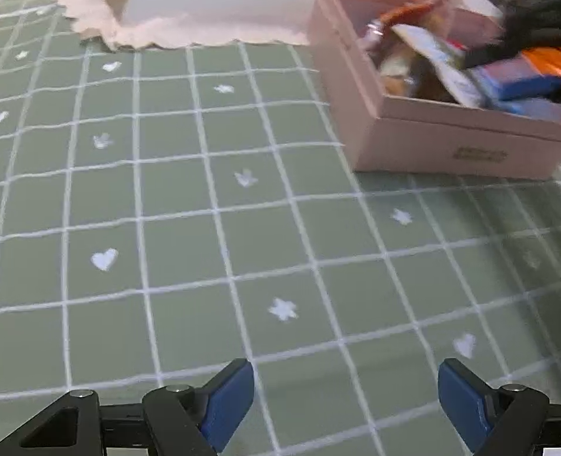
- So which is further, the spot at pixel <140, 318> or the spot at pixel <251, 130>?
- The spot at pixel <251, 130>
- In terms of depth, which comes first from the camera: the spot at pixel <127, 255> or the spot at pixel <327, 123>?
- The spot at pixel <127, 255>
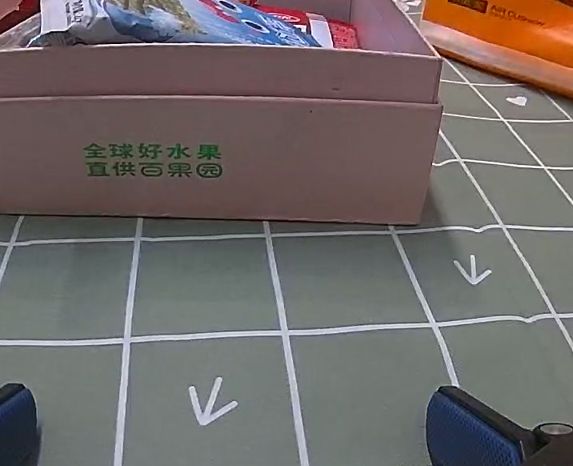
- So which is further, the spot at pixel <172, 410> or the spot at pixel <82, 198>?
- The spot at pixel <82, 198>
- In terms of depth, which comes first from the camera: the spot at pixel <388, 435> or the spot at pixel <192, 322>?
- The spot at pixel <388, 435>
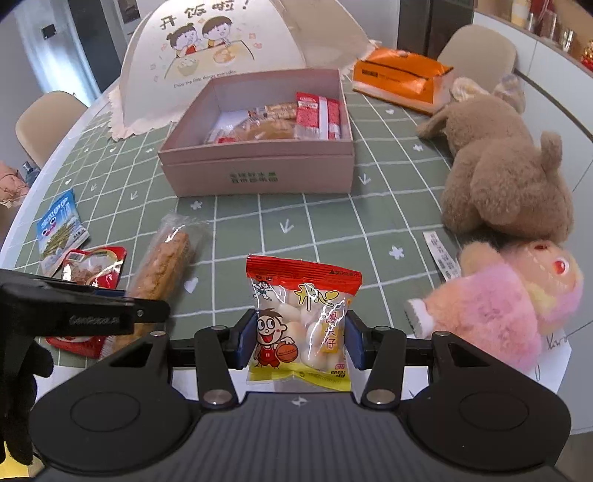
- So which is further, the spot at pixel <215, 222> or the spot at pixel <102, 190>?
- The spot at pixel <102, 190>
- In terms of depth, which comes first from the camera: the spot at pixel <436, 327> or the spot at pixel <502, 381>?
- The spot at pixel <502, 381>
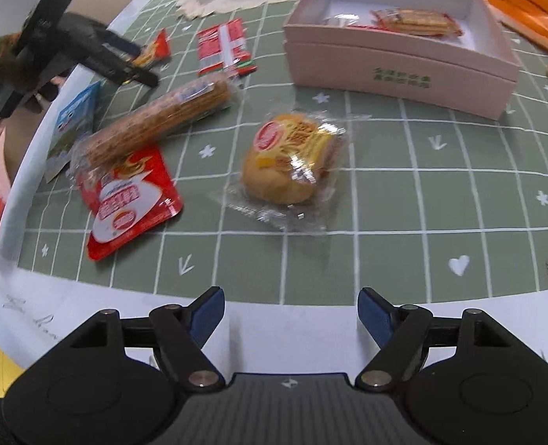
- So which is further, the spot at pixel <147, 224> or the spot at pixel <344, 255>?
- The spot at pixel <147, 224>
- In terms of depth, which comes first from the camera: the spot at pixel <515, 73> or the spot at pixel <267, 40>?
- The spot at pixel <515, 73>
